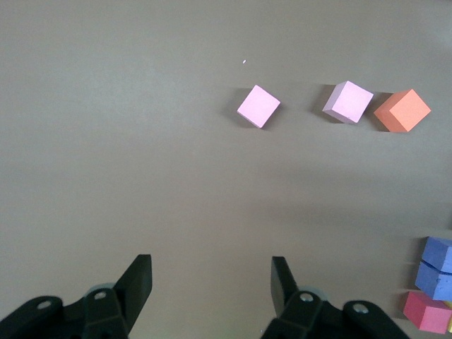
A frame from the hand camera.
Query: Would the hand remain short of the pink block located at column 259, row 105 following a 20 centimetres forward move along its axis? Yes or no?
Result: yes
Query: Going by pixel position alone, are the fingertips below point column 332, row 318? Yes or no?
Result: no
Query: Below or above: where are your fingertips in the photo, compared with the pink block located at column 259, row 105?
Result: below
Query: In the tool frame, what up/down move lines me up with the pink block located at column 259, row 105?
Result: up by 16.1 centimetres
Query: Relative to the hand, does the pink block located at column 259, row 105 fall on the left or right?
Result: right
